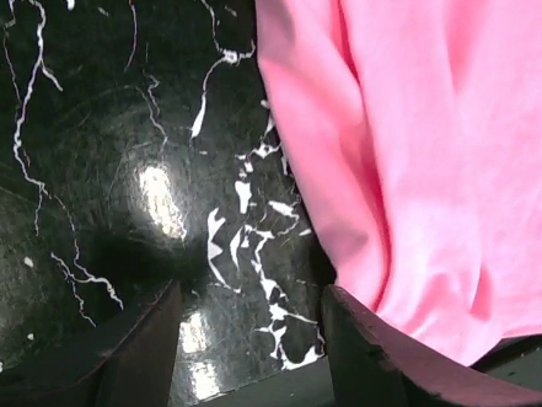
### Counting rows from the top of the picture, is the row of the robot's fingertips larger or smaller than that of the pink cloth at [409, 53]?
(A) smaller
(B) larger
B

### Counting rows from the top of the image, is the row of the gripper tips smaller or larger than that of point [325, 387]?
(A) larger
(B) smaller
B

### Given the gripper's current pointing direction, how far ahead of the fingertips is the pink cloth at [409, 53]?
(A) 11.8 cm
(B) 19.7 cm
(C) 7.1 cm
A

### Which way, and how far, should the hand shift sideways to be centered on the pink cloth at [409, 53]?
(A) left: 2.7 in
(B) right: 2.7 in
B

